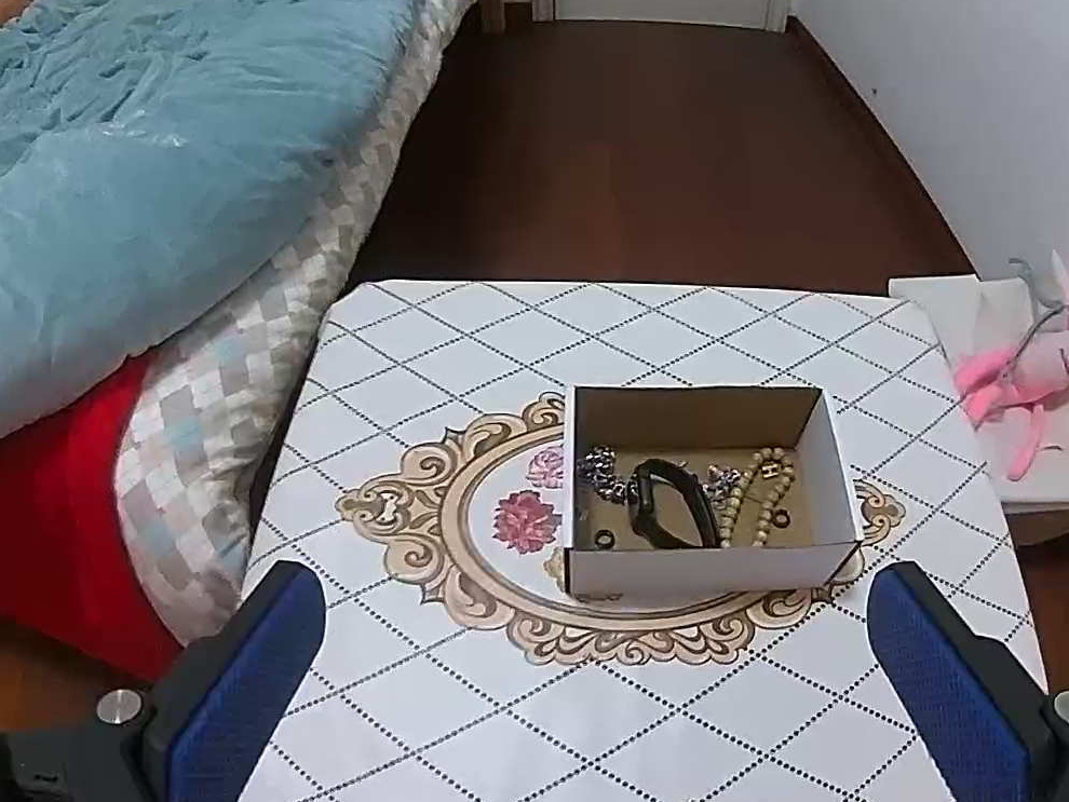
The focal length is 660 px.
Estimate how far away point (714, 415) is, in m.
0.46
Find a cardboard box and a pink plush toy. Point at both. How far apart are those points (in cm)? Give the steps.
Cardboard box: pixel (703, 425), depth ≈ 46.9 cm
Pink plush toy: pixel (1051, 363), depth ≈ 80.3 cm
Gap across the image ≈ 59.5 cm
Depth gap = 80.3 - 46.9 = 33.4 cm
Distance = √(gap across the image² + depth gap²) = √(59.5² + 33.4²) = 68.2 cm
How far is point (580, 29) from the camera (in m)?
2.13
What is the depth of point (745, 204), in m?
1.45
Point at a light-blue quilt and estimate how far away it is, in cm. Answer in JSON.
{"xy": [127, 148], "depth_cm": 46.3}
